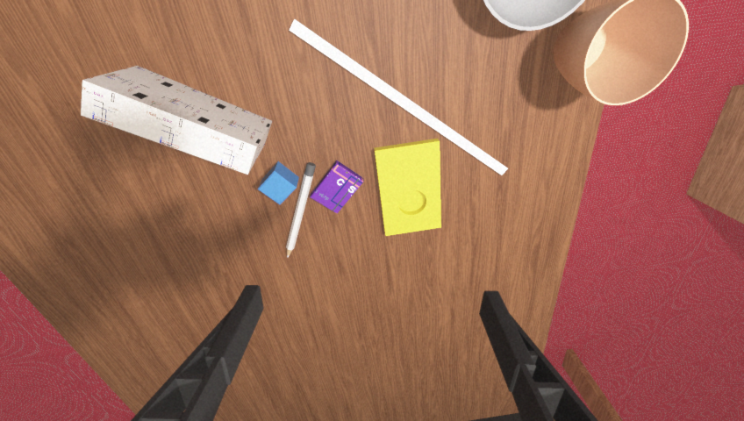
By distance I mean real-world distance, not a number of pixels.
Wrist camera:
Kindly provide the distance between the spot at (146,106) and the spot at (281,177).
approximately 13.8 centimetres
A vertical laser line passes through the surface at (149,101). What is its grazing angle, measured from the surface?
approximately 2 degrees
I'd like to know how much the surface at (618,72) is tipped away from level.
approximately 76 degrees
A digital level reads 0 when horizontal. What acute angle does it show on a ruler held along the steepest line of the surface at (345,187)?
approximately 0 degrees
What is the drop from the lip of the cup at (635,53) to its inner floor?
approximately 7.6 centimetres
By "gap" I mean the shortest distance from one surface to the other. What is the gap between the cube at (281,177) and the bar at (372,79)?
approximately 13.0 centimetres
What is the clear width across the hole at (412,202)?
approximately 3.7 centimetres
